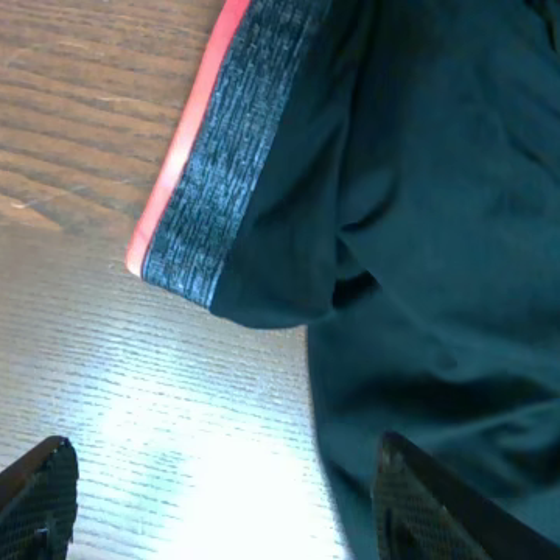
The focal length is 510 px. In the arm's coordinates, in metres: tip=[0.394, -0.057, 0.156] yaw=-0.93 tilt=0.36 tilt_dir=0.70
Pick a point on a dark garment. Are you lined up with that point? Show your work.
Dark garment: pixel (473, 215)
Spot straight below the gripper: (217, 319)
Gap right in the image ≈ 0.121 m
Gap up in the image ≈ 0.052 m
Image right, in the arm's axes = (cos(yaw), sin(yaw)) = (cos(-0.93), sin(-0.93)) = (0.598, -0.802)
Image up, in the arm's axes = (-sin(yaw), cos(yaw)) = (0.802, 0.598)
Move = gap right × image right + gap up × image up = 0.121 × (0.598, -0.802) + 0.052 × (0.802, 0.598) = (0.114, -0.066) m
New position = tip + move = (0.394, -0.057) + (0.114, -0.066) = (0.508, -0.123) m
Length of the move = √(0.114² + (-0.066)²) = 0.132 m
Lined up (within 0.02 m)? 0.132 ≥ 0.02, so no
